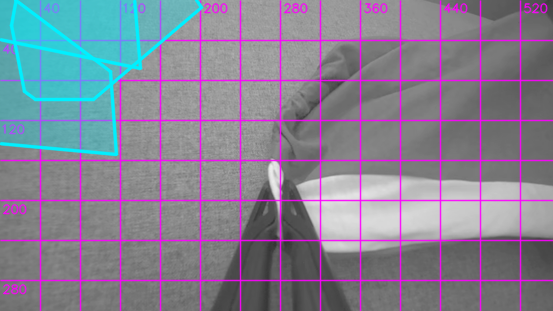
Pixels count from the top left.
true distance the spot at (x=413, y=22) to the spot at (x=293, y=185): 26.8cm
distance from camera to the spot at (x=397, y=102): 11.9cm
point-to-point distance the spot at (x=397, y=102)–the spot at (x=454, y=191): 5.5cm
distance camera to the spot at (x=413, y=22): 24.9cm
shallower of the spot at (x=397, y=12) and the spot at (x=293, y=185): The spot at (x=293, y=185)
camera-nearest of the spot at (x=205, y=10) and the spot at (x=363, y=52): The spot at (x=363, y=52)
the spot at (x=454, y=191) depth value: 11.0cm
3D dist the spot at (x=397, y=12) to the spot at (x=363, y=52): 19.6cm
